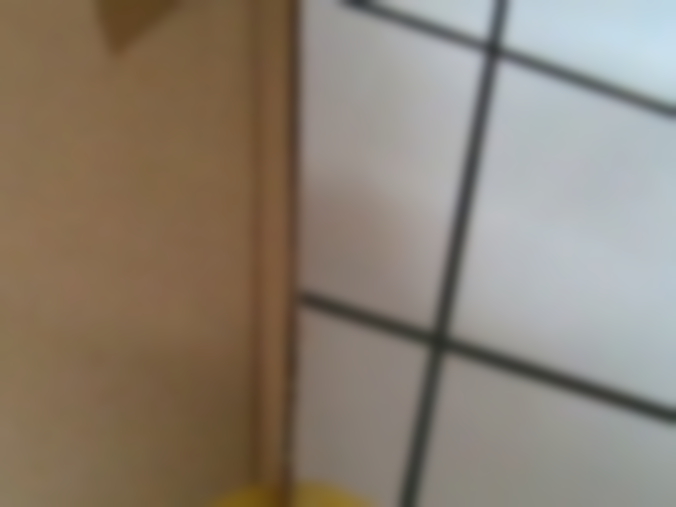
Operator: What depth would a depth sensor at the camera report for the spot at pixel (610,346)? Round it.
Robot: about 18 centimetres
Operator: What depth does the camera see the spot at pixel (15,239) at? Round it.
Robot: about 14 centimetres
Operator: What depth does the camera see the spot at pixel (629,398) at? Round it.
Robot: about 18 centimetres
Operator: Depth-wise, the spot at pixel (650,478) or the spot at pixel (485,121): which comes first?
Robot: the spot at pixel (650,478)
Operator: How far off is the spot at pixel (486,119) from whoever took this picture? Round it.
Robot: about 20 centimetres
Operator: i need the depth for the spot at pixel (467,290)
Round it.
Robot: about 18 centimetres
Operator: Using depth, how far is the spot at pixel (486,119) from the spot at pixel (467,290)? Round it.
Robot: about 6 centimetres
